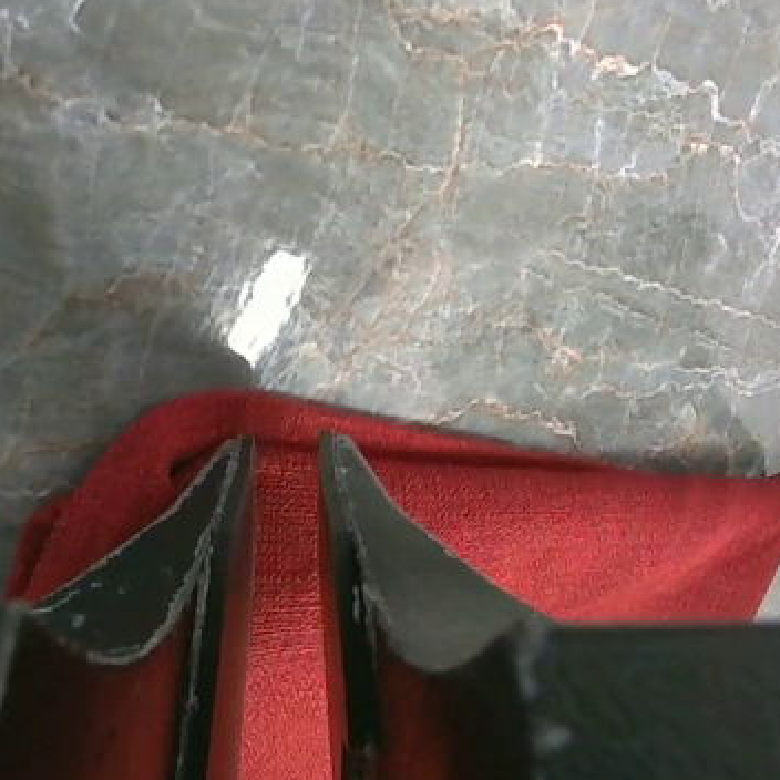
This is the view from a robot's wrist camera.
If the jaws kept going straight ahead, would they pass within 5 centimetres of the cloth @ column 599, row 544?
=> no
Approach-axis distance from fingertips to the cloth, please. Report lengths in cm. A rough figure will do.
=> 2
